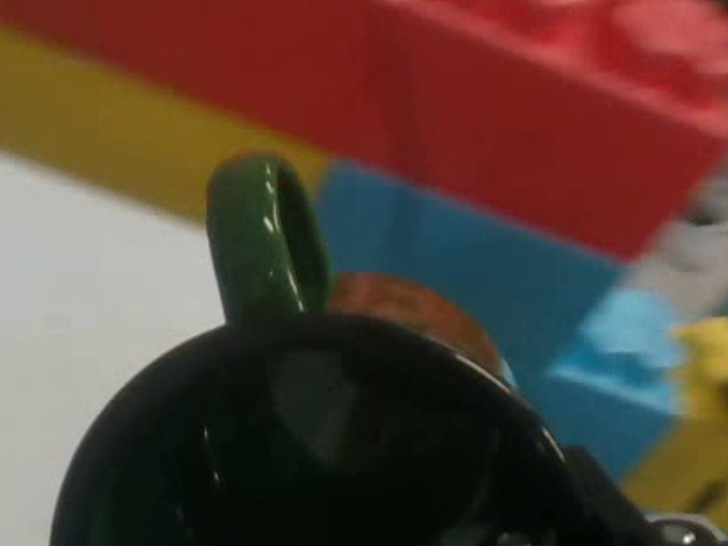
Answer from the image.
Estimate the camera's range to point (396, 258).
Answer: around 104.0 cm
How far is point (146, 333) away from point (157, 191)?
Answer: around 39.4 cm
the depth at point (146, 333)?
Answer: around 57.3 cm
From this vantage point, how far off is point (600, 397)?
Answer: around 117.0 cm
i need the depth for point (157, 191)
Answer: around 94.7 cm
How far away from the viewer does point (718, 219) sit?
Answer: around 258.1 cm
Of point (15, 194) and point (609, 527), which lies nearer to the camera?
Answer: point (609, 527)
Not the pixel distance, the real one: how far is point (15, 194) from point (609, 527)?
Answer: around 51.9 cm
